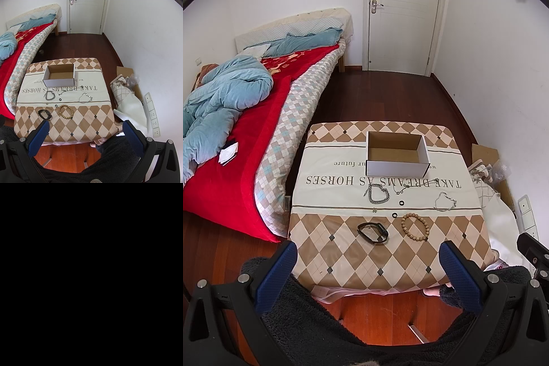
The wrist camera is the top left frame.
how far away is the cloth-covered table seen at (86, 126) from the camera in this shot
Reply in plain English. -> The camera is 0.390 m from the cloth-covered table seen at (86, 126).
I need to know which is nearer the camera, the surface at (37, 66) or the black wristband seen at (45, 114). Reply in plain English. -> Closer: the black wristband seen at (45, 114)
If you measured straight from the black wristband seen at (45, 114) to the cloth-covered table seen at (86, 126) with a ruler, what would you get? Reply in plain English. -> About 0.224 m.
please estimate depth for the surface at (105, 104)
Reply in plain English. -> The depth is 0.464 m.
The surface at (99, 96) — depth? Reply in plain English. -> Close to 0.486 m.
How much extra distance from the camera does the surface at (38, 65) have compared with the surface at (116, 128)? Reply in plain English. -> The surface at (38, 65) is 0.160 m farther back.
